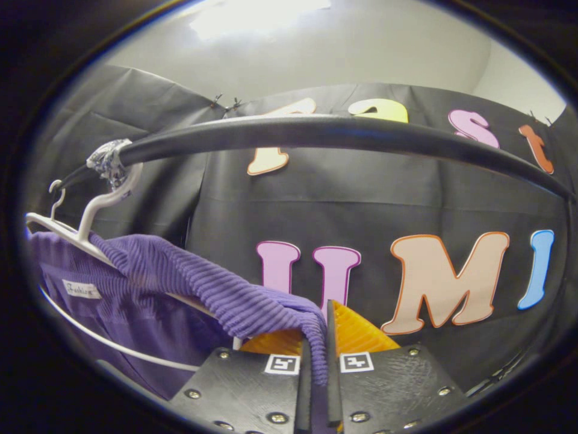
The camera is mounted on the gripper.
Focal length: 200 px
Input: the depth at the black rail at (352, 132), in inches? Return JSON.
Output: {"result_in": 2.7}
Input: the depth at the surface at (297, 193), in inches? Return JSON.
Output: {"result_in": 21.7}
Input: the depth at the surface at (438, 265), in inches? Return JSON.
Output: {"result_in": 12.6}
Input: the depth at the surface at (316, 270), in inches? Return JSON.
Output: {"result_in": 18.4}
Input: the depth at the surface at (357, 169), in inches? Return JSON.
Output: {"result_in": 19.3}
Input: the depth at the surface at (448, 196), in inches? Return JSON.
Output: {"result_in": 14.2}
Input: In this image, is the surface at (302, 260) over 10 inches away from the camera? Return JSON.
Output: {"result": true}
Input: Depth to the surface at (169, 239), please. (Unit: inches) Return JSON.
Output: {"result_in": 23.0}
